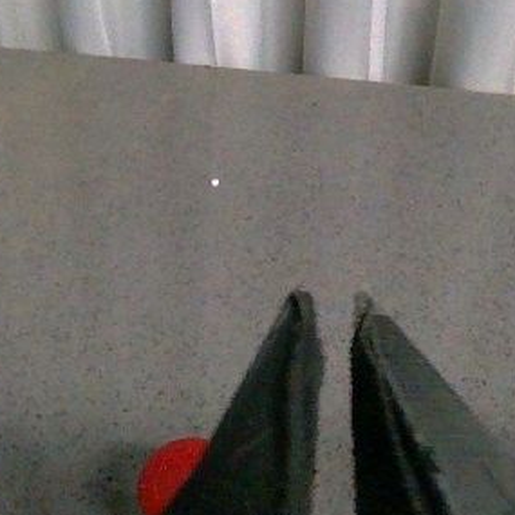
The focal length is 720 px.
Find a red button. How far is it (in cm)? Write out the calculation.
Location: (167, 468)
Edge pixels: (142, 504), (191, 437)
Span in pixels = √((191 - 142)² + (504 - 437)²) = 83 px
Physical span ≈ 2.9 cm
Depth = focal length · physical span / span in pixels = 720 · 2.9 / 83 = 25.2 cm
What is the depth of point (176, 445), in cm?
27.3
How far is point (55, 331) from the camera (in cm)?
42.7
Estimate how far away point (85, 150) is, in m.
0.608
